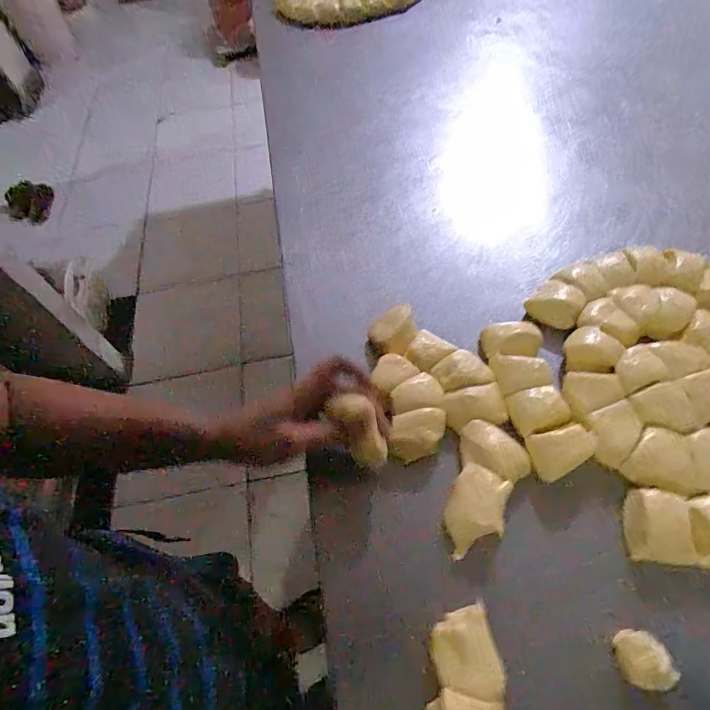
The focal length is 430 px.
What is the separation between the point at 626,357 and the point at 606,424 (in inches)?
2.90

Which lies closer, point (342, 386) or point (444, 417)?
point (342, 386)

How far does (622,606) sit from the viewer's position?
32.3 cm

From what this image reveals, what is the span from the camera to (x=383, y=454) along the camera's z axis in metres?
0.35

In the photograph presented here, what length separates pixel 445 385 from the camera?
0.40m

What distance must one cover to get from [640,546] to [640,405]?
0.12 meters

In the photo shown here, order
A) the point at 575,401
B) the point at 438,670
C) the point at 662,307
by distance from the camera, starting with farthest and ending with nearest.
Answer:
the point at 662,307
the point at 575,401
the point at 438,670

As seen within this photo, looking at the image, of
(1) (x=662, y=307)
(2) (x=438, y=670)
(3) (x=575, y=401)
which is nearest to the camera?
(2) (x=438, y=670)

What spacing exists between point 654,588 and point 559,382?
0.17m

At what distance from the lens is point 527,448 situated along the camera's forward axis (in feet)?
1.22

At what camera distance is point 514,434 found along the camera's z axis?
377mm

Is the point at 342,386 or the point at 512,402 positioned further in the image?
the point at 512,402

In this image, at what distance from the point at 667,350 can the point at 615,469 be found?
127mm

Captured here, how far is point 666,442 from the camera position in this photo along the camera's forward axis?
35.8 cm

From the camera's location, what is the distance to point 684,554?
32.6 centimetres

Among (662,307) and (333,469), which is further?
(662,307)

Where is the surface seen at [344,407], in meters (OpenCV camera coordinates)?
(-0.009, 0.042, 0.343)

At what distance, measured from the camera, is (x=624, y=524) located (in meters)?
0.34

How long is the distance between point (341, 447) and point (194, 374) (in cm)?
12.5

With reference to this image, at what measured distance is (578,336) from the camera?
0.42 metres

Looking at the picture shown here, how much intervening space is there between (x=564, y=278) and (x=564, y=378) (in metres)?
0.12

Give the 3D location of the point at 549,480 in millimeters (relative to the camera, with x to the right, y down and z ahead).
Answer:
(164, 106, 364)

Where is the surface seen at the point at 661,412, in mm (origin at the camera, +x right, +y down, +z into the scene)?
(262, 49, 369)
